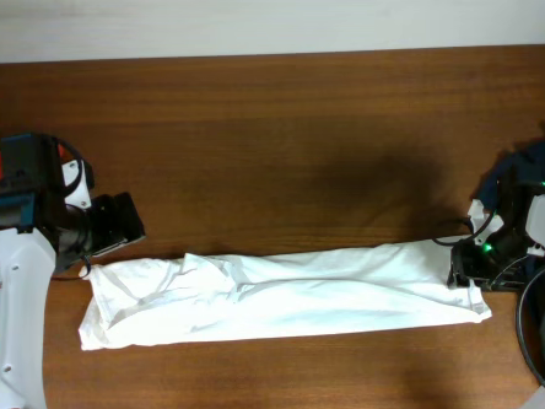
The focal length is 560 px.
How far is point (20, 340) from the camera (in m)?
0.450
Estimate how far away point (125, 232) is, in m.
0.708
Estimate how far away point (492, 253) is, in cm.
79.8
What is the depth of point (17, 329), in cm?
45.3
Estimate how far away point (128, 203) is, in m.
0.727
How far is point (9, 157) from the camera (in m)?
0.587
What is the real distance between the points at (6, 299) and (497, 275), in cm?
64.4
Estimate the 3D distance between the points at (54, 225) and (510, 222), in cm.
54.1
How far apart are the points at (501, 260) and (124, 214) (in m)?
0.519
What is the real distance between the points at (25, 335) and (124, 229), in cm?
26.4
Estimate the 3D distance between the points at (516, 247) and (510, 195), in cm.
9.2
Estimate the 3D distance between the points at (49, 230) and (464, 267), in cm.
56.7
